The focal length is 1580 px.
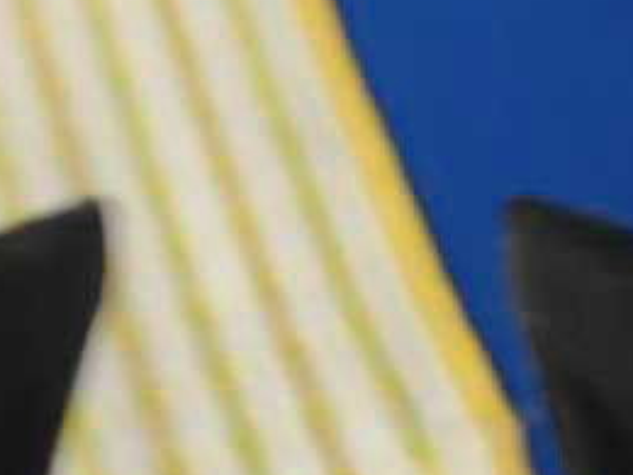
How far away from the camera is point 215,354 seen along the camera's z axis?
0.979 feet

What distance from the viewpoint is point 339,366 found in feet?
0.974

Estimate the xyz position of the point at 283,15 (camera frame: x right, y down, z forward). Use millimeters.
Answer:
(-7, -46, 326)

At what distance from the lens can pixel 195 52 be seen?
323 millimetres

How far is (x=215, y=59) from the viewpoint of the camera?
1.057ft

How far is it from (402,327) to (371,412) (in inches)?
0.69

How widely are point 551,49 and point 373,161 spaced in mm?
44

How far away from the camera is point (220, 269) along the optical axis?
0.305m

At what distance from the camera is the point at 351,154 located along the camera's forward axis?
0.313m

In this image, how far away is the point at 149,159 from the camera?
31.4cm

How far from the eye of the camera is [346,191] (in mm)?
310

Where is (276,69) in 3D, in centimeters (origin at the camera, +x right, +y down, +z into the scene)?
(-0.8, -3.4, 32.1)

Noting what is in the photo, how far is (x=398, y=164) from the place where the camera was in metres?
0.313

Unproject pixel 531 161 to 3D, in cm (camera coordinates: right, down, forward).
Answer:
(4.2, -1.5, 31.0)
